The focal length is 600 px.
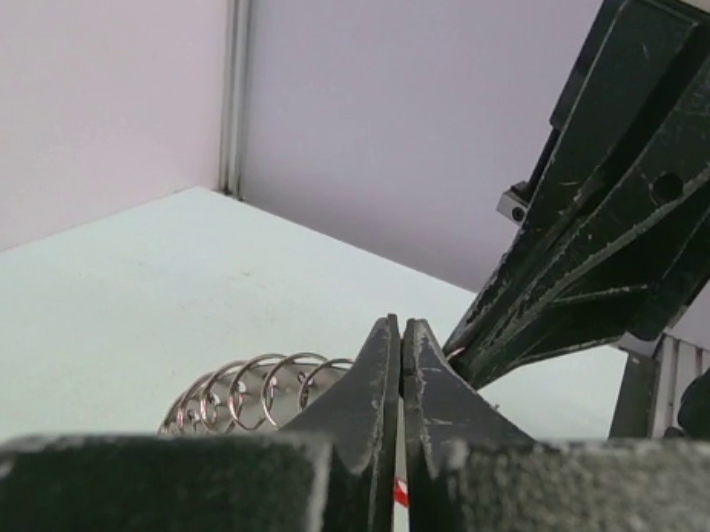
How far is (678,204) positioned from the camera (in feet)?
0.575

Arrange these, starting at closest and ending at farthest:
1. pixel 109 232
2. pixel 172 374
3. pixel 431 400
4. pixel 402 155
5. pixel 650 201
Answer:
1. pixel 431 400
2. pixel 650 201
3. pixel 172 374
4. pixel 109 232
5. pixel 402 155

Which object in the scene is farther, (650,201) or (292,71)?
(292,71)

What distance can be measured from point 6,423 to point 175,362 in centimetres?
14.7

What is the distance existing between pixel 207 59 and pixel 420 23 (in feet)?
1.100

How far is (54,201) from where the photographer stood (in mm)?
785

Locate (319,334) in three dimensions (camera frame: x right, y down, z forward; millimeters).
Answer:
(-38, 77, 680)

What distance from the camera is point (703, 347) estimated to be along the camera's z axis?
29.98 inches

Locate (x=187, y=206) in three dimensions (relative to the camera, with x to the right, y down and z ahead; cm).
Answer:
(-25.3, -9.2, 93.9)

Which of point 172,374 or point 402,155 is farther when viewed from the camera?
point 402,155

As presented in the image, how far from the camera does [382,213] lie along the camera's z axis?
943 mm

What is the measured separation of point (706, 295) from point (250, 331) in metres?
0.572

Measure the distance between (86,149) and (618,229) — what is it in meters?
0.770

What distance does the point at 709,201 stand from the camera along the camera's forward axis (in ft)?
0.565

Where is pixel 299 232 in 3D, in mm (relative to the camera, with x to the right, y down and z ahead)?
(-82, -51, 916)

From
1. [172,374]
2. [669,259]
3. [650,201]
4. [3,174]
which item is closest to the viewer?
[650,201]

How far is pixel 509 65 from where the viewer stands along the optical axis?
771 mm

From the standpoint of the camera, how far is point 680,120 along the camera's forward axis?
16.0 centimetres

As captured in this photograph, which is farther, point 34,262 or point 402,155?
point 402,155

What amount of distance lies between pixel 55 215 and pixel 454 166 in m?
0.534

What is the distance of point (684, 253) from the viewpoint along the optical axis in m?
0.189

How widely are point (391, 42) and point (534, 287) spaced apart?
2.457ft

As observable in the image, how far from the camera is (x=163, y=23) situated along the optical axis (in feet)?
2.717
